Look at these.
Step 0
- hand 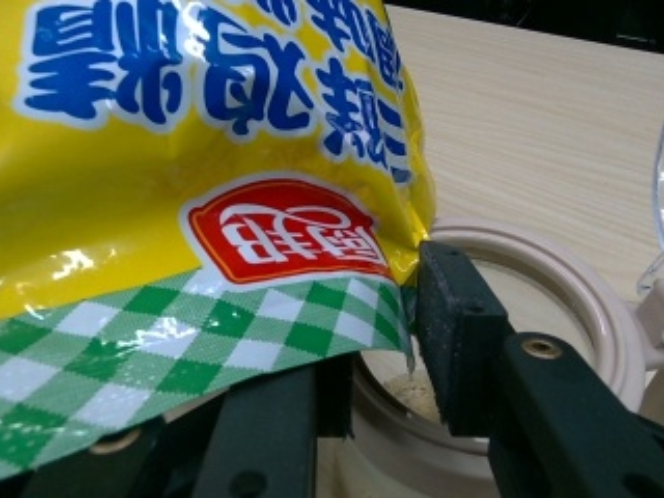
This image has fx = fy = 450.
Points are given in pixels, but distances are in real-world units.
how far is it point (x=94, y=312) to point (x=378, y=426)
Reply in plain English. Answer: A straight line from point (x=94, y=312) to point (x=378, y=426) would be 63 mm long.
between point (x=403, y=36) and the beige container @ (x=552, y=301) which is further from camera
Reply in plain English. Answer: Looking at point (x=403, y=36) and the beige container @ (x=552, y=301), the one further back is point (x=403, y=36).
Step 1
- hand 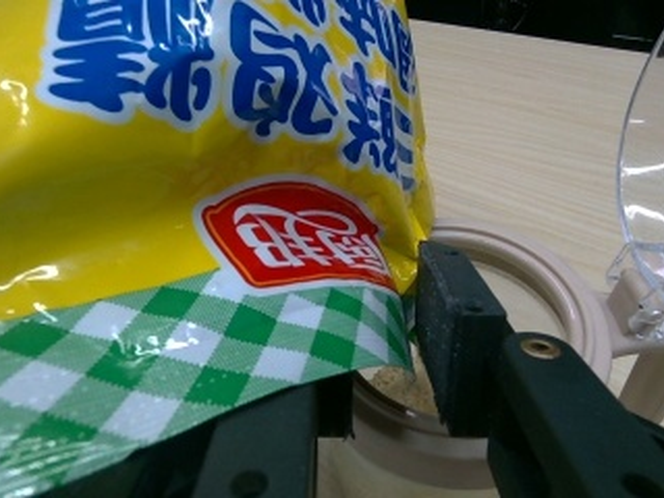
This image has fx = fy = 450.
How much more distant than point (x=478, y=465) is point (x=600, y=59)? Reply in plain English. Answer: The distance from the camera to point (x=600, y=59) minus the distance to point (x=478, y=465) comes out to 380 mm.
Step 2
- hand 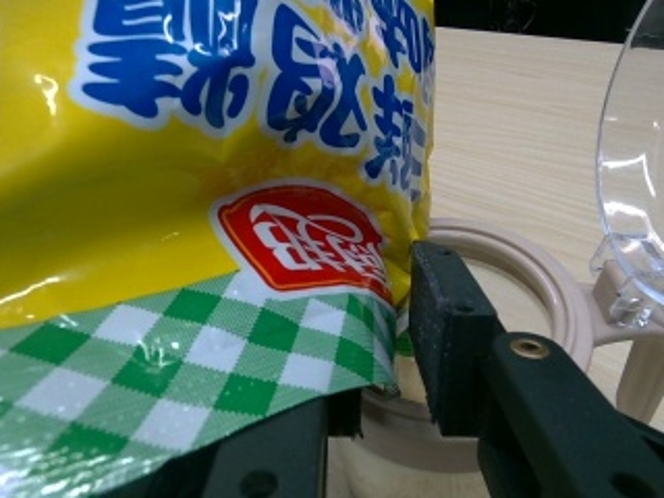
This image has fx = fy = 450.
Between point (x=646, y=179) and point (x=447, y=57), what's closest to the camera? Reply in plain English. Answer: Out of point (x=646, y=179) and point (x=447, y=57), closest to the camera is point (x=646, y=179).
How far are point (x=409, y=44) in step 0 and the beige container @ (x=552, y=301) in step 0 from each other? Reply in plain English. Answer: The actual distance between point (x=409, y=44) in step 0 and the beige container @ (x=552, y=301) in step 0 is close to 461 mm.
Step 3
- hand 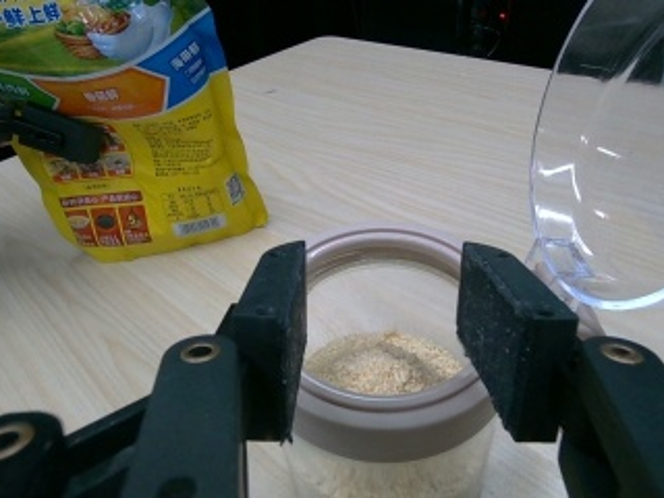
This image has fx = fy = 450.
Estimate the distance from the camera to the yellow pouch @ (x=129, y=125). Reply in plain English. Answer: Looking through the camera, the yellow pouch @ (x=129, y=125) is about 259 mm away.
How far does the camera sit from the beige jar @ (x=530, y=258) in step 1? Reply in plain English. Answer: The distance between the lens and the beige jar @ (x=530, y=258) in step 1 is 131 mm.
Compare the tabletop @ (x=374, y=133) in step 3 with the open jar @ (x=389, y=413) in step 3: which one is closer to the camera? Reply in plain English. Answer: The tabletop @ (x=374, y=133) in step 3 and the open jar @ (x=389, y=413) in step 3 differ in depth, and the closer of them is the open jar.
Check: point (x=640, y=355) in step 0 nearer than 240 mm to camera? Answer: yes
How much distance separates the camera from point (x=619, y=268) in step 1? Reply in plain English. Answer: The camera sees point (x=619, y=268) in step 1 at a depth of 116 mm.
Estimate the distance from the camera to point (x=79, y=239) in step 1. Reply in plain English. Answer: Seen from the camera, point (x=79, y=239) in step 1 lies at a depth of 64 mm.
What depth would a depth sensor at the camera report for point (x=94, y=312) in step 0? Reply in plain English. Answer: The distance between the lens and point (x=94, y=312) in step 0 is 63 mm.
